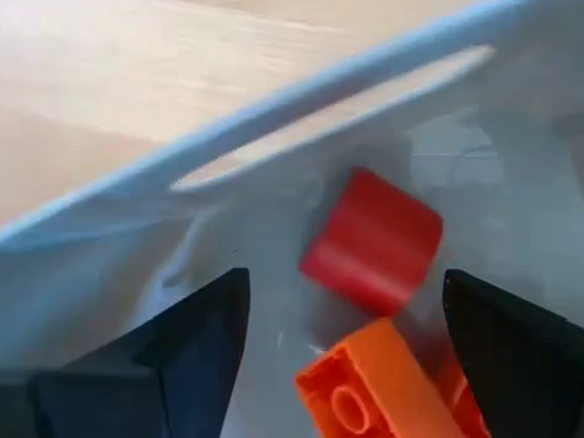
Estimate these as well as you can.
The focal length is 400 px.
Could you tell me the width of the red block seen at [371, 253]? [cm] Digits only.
3.2
